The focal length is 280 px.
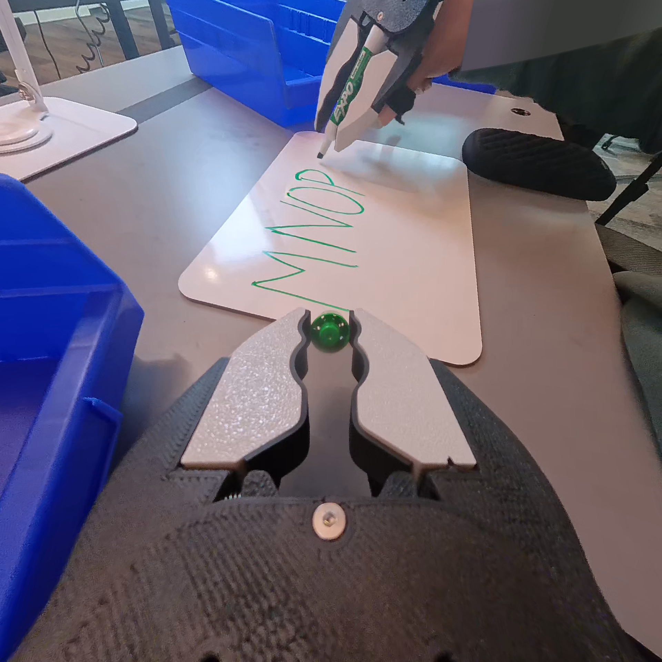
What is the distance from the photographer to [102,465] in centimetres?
11.6

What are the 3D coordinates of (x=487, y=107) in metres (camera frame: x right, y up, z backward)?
(0.285, 0.407, -0.506)

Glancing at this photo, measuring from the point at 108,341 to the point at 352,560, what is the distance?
13.9cm

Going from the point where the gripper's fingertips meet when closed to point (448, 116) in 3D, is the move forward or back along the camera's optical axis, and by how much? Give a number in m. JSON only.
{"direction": "forward", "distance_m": 0.320}

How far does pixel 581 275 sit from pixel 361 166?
0.26m

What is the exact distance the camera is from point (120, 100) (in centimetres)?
39.5

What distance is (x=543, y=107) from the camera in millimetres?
300

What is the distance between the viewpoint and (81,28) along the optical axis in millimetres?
2912

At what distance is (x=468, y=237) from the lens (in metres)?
0.27

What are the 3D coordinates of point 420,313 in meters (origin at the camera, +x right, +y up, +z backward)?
(0.069, 0.014, -0.213)

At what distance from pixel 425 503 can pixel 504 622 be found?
0.02 metres

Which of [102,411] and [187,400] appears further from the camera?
[102,411]

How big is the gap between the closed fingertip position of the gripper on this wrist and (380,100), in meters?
0.25

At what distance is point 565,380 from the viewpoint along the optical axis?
191 millimetres

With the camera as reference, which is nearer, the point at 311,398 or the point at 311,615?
the point at 311,615

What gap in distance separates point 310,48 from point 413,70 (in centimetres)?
38.3

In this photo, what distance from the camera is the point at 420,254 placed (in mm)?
253

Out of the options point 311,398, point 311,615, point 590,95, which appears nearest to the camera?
point 311,615

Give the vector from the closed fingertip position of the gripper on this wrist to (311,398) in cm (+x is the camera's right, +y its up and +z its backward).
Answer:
(-1.2, -5.0, -2.5)

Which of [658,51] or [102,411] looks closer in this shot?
[102,411]

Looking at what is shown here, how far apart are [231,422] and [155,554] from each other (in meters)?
0.03

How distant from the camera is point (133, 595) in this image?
0.04m

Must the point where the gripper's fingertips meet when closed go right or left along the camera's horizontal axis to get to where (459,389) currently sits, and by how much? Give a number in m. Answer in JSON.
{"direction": "right", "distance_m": 0.039}

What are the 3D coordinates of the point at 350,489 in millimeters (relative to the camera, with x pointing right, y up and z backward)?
(10, -82, -143)

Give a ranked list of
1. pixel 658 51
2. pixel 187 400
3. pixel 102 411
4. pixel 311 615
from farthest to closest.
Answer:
pixel 658 51
pixel 102 411
pixel 187 400
pixel 311 615

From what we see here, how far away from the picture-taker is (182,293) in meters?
0.20

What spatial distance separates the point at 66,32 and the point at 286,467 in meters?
4.91
